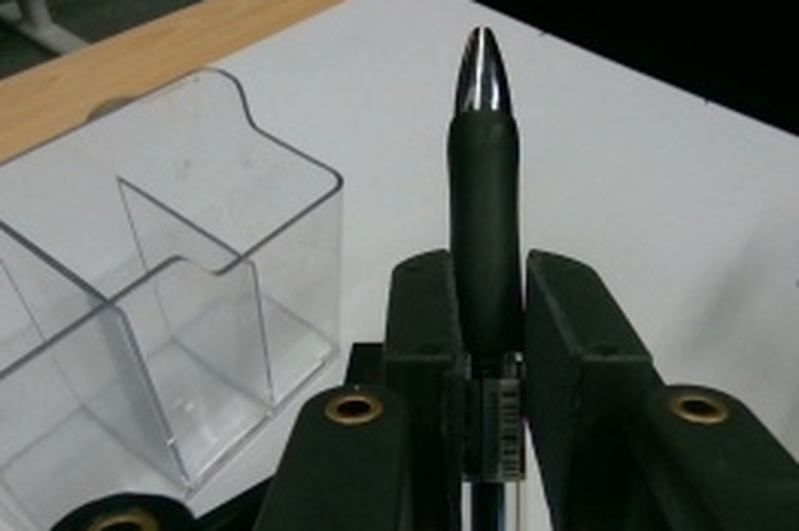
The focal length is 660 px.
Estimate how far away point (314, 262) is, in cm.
21.9
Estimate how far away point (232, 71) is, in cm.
40.3
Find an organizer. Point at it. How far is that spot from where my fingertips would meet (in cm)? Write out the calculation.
Where the fingertips would meet: pixel (502, 352), depth ~ 11.2 cm
Organizer: pixel (95, 298), depth ~ 15.8 cm
Ahead = object depth - fingertip depth = 15.8 - 11.2 = 4.6 cm
Right of the fingertips ~ -9.3 cm
Down from the fingertips ~ -1.2 cm
Straight-line distance = sqrt(ahead**2 + right**2 + down**2) = sqrt(4.6**2 + (-9.3)**2 + (-1.2)**2) = 10.4 cm
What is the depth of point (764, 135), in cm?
41.2
